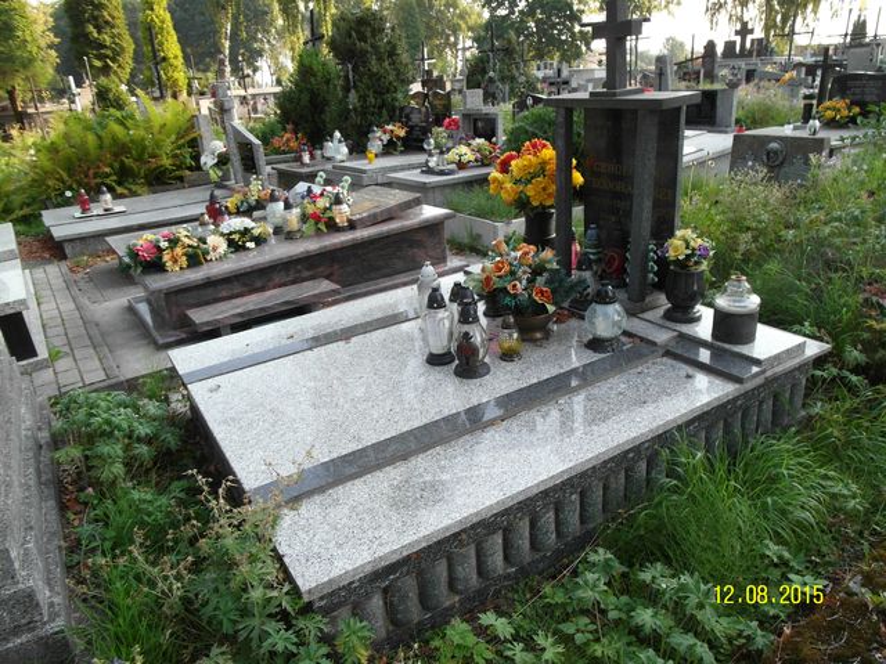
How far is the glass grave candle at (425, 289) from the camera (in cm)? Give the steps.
Edge pixels: (431, 263), (418, 315)
Real size ≈ 23.5 cm
Apparent size = √((431 - 418)² + (315 - 263)²) = 54 px
Focal length ≈ 610 px
Distance from the camera = focal length · real size / apparent size = 610 · 23.5 / 54 = 265.5 cm
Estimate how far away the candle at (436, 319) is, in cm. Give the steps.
Edge pixels: (436, 283), (440, 366)
Real size ≈ 34.3 cm
Apparent size = √((440 - 436)² + (366 - 283)²) = 83 px
Distance from the camera = focal length · real size / apparent size = 610 · 34.3 / 83 = 252.1 cm
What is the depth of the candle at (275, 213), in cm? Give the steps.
Edge pixels: (276, 188), (273, 232)
Real size ≈ 32.4 cm
Apparent size = √((276 - 273)² + (232 - 188)²) = 44 px
Distance from the camera = focal length · real size / apparent size = 610 · 32.4 / 44 = 449.2 cm
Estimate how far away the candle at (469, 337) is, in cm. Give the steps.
Edge pixels: (472, 295), (471, 379)
Real size ≈ 30.8 cm
Apparent size = √((472 - 471)² + (379 - 295)²) = 84 px
Distance from the camera = focal length · real size / apparent size = 610 · 30.8 / 84 = 223.7 cm
